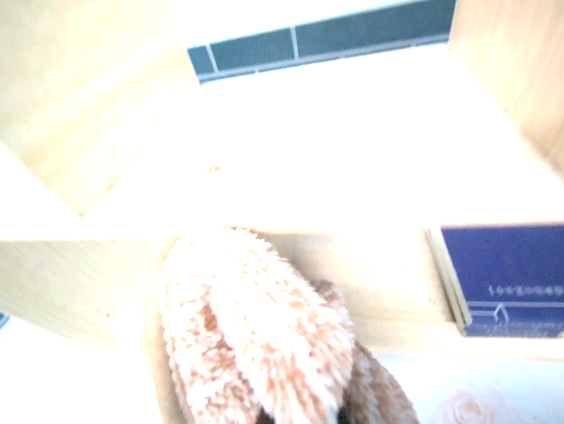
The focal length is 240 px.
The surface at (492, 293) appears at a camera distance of 5.8 in.
